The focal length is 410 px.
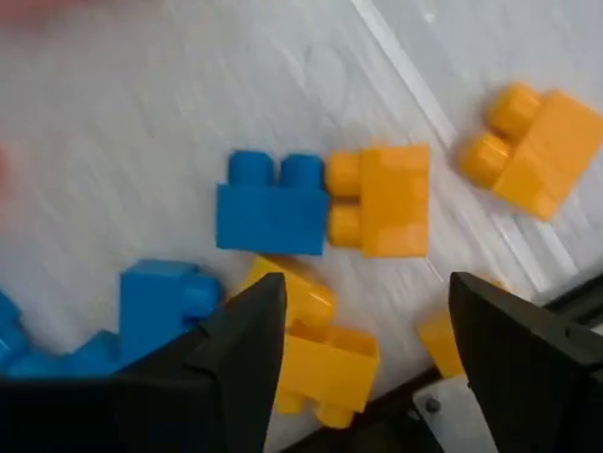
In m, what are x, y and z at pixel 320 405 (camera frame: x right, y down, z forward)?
(0.013, 0.116, 0.264)

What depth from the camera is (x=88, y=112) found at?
27.1cm

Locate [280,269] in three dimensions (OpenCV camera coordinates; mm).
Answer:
(-12, 26, 246)

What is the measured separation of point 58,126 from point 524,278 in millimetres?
323

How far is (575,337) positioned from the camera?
0.216 ft

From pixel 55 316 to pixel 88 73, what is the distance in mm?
169

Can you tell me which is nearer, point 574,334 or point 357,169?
point 574,334

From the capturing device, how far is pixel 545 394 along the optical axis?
63mm

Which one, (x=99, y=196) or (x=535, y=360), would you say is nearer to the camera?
(x=535, y=360)

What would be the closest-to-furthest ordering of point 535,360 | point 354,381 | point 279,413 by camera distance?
point 535,360 < point 354,381 < point 279,413

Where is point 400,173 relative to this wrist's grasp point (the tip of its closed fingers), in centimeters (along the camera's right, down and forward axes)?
(3.8, -4.8, 11.8)

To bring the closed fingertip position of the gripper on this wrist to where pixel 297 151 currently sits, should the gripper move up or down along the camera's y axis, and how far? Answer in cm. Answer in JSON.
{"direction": "up", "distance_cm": 6.6}

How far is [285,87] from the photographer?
0.255m

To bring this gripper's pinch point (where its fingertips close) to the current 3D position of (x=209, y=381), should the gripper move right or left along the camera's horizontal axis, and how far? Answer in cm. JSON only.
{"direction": "left", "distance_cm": 3.1}

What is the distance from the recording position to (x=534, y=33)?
0.235m

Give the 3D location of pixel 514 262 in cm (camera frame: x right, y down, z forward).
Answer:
(14.1, 2.4, 26.0)

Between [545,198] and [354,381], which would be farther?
[354,381]

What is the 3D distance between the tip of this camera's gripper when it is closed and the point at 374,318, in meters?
0.177

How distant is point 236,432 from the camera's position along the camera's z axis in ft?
0.231

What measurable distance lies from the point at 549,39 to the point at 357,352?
22.4 centimetres

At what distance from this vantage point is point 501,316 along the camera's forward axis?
7.5 cm

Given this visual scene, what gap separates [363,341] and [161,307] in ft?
0.430

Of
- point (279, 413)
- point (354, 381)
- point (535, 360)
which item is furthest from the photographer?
point (279, 413)

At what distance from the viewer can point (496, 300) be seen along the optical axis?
8.3 cm

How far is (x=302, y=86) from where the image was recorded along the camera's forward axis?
254mm

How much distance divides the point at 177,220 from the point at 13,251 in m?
0.120

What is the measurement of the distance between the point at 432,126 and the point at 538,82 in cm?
6.9
